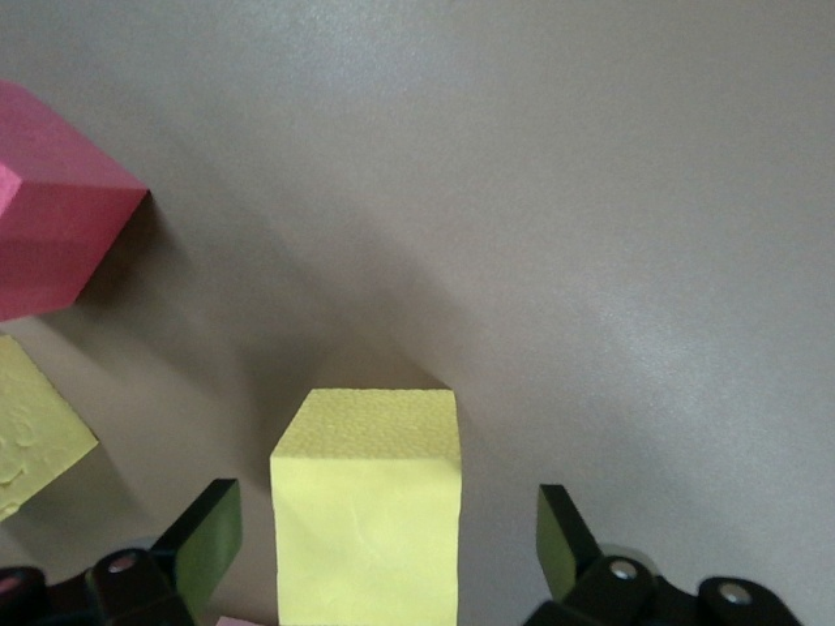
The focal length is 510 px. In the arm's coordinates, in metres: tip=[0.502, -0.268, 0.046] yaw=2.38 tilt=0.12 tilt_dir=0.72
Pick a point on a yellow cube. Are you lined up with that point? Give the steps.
Yellow cube: at (367, 501)
Going straight down, the gripper lands at: (389, 509)
Error right in the picture: about -0.005 m
Error up in the picture: about 0.013 m
Picture right, in the arm's axes = (cos(yaw), sin(yaw)) = (cos(2.38), sin(2.38)) = (-0.724, 0.690)
Picture up, in the arm's axes = (-sin(yaw), cos(yaw)) = (-0.690, -0.724)
Move = error right * picture right + error up * picture up = -0.005 * (-0.724, 0.690) + 0.013 * (-0.690, -0.724) = (-0.005, -0.013) m
Goal = tip + move = (0.502, -0.268) + (-0.005, -0.013) = (0.497, -0.281) m
Length of the move = sqrt((-0.005)^2 + (-0.013)^2) = 0.014 m
Lined up (within 0.02 m)? 0.014 < 0.02, so yes
